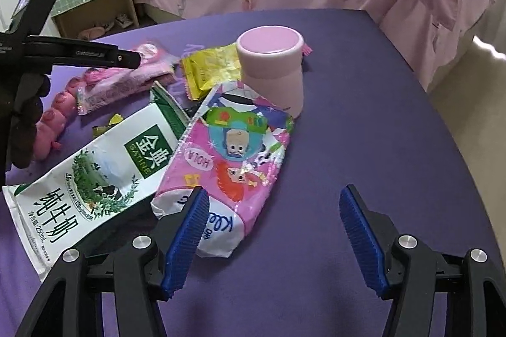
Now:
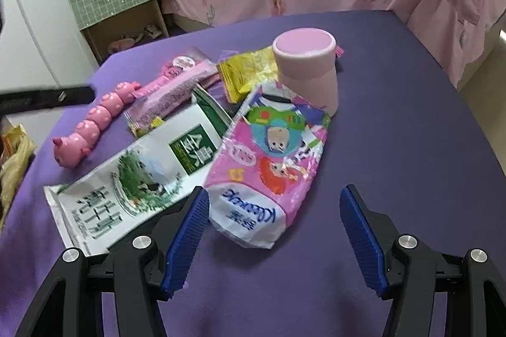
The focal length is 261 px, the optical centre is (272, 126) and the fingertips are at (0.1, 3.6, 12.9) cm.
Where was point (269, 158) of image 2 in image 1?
[227, 162]
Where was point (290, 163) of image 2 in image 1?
[249, 169]
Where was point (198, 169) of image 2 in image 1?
[154, 172]
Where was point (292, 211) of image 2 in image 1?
[251, 219]
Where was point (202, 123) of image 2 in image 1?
[159, 123]
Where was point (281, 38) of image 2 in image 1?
[246, 36]
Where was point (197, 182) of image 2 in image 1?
[152, 187]
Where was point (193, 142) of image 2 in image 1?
[149, 143]
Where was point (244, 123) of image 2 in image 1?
[201, 124]
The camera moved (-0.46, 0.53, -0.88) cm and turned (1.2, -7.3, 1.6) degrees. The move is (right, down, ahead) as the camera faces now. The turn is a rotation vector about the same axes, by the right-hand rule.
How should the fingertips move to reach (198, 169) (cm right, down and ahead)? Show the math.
Same point in image 1: (154, 172)
Lens distortion: too large to triangulate
Depth ≈ 16.5 cm
Right of the camera ≈ -4.9 cm
Down from the camera ≈ 2.8 cm
Offset = (right, down, depth) - fingertips = (-4.9, 2.8, 16.5) - (0.1, 3.6, 12.9) = (-5.0, -0.8, 3.6) cm
Between the fingers? no
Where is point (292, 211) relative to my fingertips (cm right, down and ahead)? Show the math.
Same point in image 1: (251, 219)
Lens distortion: too large to triangulate
Depth ≈ 14.9 cm
Right of the camera ≈ 1.2 cm
Down from the camera ≈ 5.1 cm
Offset = (right, down, depth) - fingertips = (1.2, 5.1, 14.9) - (0.1, 3.6, 12.9) = (1.1, 1.5, 2.0) cm
Between the fingers? no
